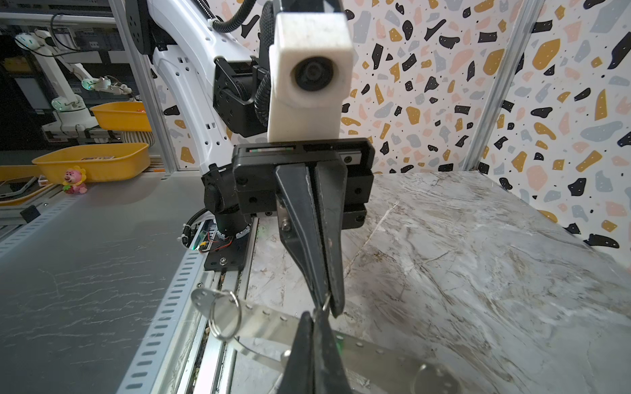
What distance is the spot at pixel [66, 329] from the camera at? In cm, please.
31.8 cm
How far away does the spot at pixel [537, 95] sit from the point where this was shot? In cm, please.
60.7 cm
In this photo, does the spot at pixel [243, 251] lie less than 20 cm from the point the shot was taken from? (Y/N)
N
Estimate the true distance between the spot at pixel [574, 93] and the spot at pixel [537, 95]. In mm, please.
82 mm
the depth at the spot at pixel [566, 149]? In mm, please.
551 mm
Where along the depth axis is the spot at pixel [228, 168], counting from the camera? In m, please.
0.400 m
